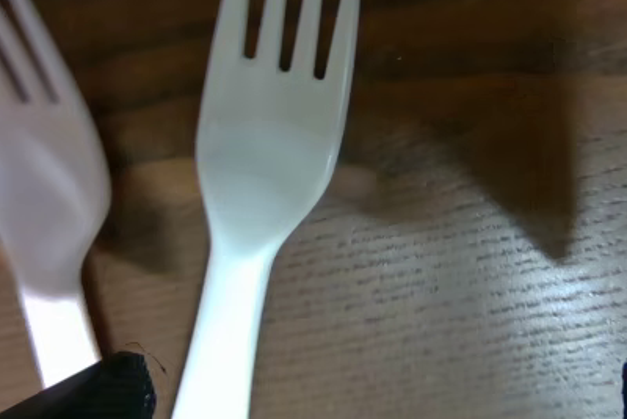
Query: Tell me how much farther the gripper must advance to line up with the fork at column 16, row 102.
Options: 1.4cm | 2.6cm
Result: 2.6cm
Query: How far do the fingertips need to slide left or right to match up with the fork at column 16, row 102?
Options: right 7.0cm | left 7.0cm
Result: left 7.0cm
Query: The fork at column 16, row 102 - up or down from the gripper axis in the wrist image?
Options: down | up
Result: up
